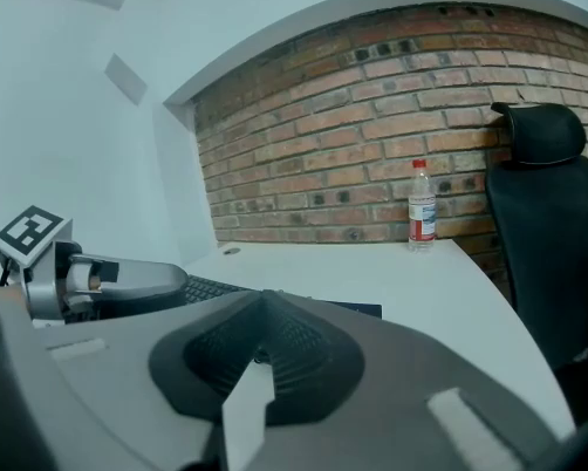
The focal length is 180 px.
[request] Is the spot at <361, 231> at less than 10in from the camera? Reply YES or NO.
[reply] NO
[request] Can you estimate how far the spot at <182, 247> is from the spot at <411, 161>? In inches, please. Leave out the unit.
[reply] 36.0
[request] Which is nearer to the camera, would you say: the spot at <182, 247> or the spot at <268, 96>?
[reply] spot at <268, 96>
